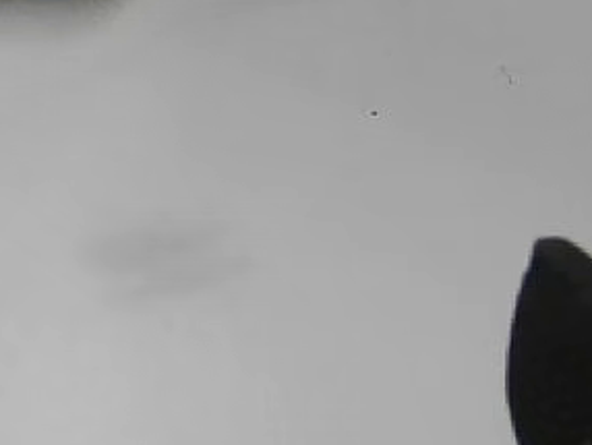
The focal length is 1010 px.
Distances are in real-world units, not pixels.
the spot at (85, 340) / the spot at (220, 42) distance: 155 mm
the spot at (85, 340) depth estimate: 391 mm
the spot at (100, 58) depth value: 465 mm
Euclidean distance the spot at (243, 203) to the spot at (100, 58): 109 mm
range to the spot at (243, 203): 416 mm
